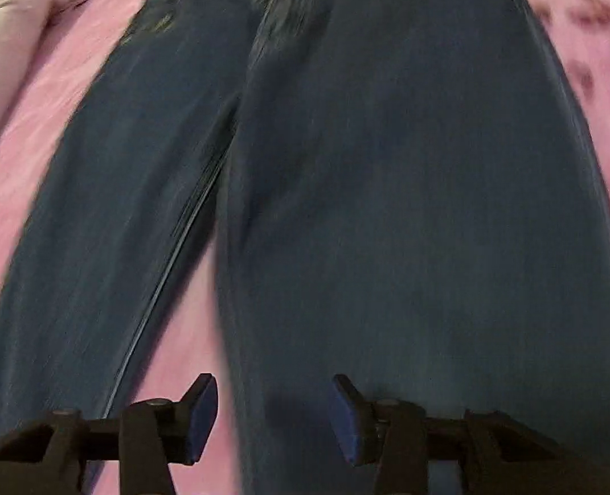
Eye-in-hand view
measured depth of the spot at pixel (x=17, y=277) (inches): 12.2
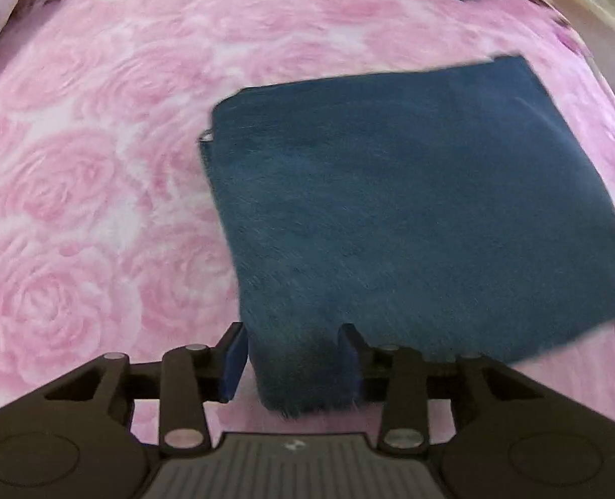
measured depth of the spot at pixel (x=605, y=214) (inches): 8.2
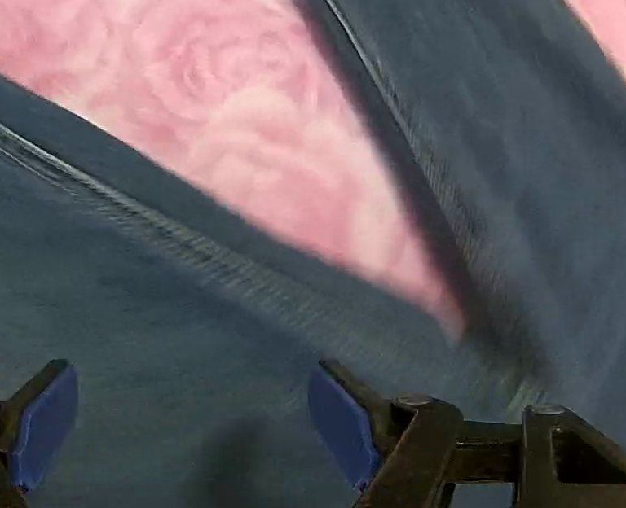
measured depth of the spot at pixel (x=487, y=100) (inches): 11.8
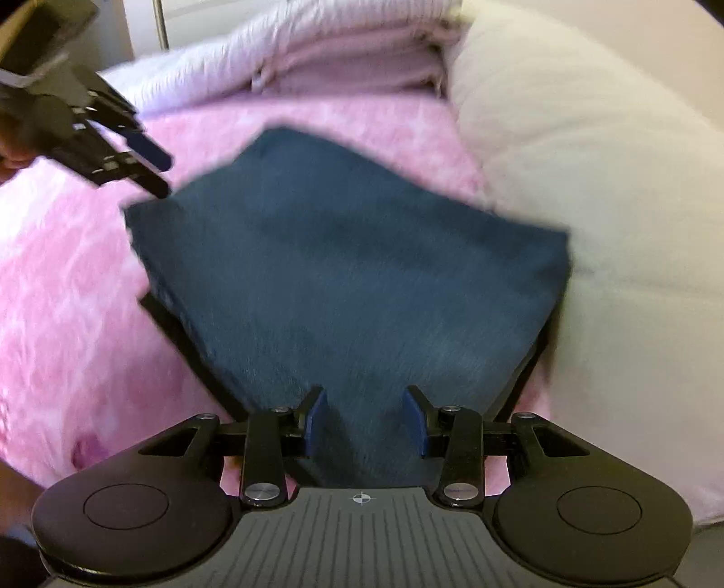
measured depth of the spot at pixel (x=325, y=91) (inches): 27.9
